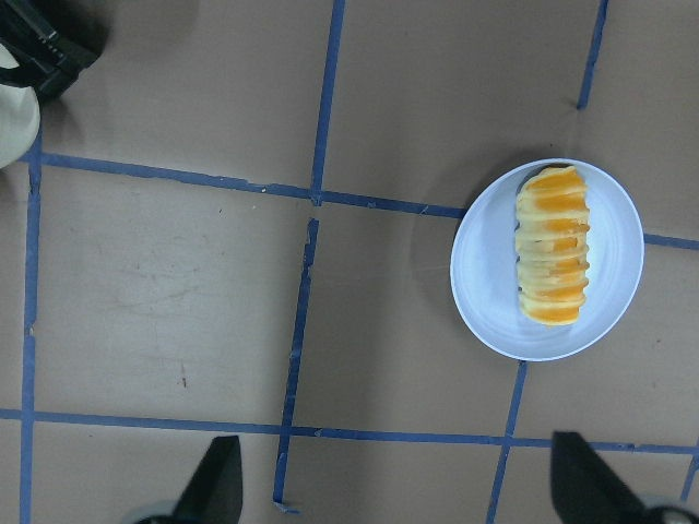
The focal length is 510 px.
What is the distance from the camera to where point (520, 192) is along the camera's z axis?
476 mm

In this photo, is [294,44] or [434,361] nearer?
[294,44]

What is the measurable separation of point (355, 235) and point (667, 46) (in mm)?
354

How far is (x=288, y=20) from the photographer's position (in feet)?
1.419

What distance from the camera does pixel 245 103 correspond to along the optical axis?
0.442m

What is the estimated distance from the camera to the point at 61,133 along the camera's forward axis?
42.6 centimetres

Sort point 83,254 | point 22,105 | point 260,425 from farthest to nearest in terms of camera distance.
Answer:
point 260,425
point 83,254
point 22,105

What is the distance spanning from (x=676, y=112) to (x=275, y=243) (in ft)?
1.370

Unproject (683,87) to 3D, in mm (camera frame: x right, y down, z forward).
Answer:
(325, -172, 498)

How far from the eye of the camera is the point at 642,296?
541 millimetres

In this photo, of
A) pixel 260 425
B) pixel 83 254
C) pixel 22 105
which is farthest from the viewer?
pixel 260 425

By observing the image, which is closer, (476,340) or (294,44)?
(294,44)

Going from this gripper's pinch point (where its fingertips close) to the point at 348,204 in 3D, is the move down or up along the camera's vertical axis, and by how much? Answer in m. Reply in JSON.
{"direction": "up", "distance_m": 0.111}

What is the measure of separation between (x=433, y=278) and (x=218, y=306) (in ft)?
0.685

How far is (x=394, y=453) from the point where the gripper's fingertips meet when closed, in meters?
0.404

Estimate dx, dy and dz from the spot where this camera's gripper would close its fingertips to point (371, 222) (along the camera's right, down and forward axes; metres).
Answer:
(0.005, -0.096, 0.320)

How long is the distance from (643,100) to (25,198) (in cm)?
57.9

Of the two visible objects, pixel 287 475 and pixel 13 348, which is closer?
pixel 13 348

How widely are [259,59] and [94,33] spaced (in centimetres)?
13.4

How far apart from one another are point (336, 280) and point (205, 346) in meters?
0.140

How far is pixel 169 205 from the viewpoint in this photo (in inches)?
17.74

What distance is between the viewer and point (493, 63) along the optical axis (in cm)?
46.6

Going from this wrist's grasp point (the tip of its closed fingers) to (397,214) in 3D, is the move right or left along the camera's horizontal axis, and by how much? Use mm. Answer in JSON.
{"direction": "right", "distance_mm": 29}

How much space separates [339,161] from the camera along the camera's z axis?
46.4 cm

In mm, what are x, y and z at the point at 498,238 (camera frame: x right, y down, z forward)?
(142, -22, 499)

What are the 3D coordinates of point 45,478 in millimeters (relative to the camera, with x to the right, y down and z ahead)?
(-299, 211, 486)

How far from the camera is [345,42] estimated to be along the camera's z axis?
443 mm
